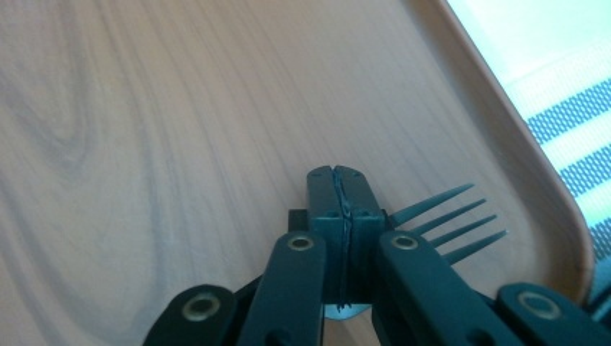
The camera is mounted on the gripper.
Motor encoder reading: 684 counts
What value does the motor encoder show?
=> The motor encoder shows 684 counts.
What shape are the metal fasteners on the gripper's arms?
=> Round, like rings
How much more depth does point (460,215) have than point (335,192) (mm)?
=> approximately 26 millimeters
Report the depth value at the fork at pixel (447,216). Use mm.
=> approximately 113 millimeters
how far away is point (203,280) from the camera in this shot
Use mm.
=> approximately 109 millimeters
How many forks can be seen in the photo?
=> There is one fork.
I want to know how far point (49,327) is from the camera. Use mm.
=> approximately 105 millimeters
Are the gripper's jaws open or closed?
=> The gripper's jaws are closed.
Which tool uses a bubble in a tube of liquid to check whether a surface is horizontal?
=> A spirit level
